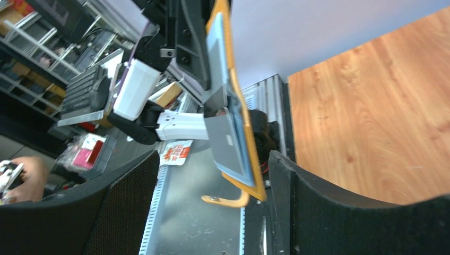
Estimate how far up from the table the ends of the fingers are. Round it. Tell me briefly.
I'd estimate 38 cm.
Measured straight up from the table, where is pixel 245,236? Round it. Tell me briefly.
Its height is 0 cm.
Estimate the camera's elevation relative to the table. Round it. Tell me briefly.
The camera is at 48 cm.
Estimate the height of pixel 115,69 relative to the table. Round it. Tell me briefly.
Its height is 37 cm.
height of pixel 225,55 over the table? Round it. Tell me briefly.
Its height is 40 cm.
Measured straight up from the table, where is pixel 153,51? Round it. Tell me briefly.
It's 39 cm up.
